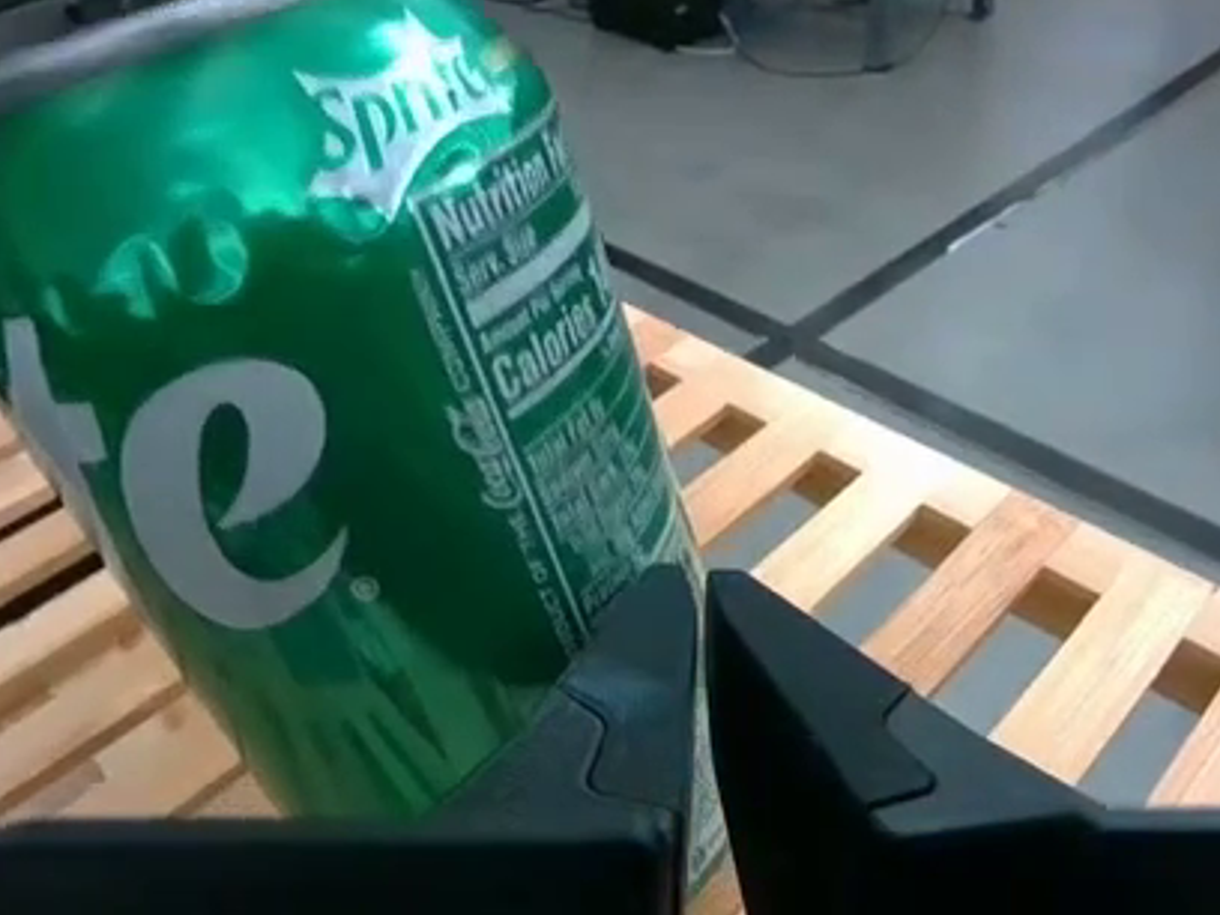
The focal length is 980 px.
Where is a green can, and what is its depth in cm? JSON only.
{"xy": [279, 306], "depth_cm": 8.7}
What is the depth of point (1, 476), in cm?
24.1
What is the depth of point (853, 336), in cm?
199.7
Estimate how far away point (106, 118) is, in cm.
8.5
